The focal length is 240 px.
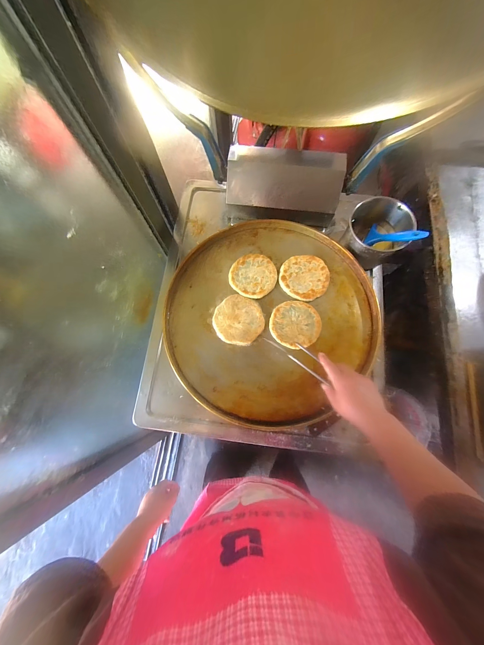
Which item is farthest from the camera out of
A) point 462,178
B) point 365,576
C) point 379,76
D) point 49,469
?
point 462,178

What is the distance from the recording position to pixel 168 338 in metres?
0.591

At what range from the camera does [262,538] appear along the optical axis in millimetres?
245

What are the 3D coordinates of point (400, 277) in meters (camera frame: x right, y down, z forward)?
(0.788, -0.226, 1.183)

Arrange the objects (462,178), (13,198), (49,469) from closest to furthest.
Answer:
(49,469) < (462,178) < (13,198)

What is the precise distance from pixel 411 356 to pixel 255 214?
106.7cm

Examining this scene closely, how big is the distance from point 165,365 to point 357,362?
1.575ft

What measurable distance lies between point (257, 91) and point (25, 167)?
4.464 feet

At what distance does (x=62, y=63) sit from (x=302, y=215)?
0.552 metres

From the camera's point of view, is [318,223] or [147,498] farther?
[318,223]

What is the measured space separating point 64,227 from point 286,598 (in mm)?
1815

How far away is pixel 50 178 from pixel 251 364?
5.185 ft

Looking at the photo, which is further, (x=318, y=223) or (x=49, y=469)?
(x=318, y=223)

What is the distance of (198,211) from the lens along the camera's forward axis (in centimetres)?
72.8

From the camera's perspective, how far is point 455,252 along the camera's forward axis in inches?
23.91

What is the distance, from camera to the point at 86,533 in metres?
1.099

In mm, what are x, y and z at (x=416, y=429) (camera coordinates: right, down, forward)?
(735, 453, 1002)

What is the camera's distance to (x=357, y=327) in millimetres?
597

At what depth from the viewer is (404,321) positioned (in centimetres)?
121.1

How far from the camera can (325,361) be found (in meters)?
0.496

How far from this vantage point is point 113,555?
0.406 metres

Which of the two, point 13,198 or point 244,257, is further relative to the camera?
point 13,198

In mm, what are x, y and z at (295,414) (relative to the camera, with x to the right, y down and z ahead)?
(125, 214, 554)
